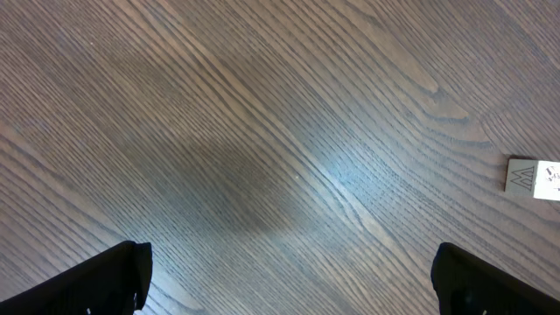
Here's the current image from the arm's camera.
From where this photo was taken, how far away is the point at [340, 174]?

I'd estimate 24.8cm.

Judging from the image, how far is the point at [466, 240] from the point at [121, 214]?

Approximately 30.7cm.

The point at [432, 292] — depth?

Its depth is about 25.6cm.

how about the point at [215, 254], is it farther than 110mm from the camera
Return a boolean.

True

